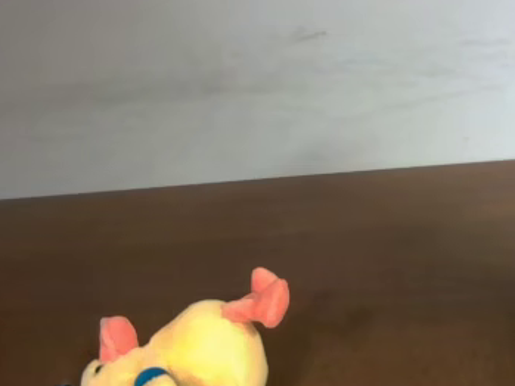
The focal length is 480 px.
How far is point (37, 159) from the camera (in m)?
0.628
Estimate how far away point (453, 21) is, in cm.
52.8
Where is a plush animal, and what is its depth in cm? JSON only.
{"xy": [198, 370], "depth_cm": 28.3}
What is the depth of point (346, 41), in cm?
54.2
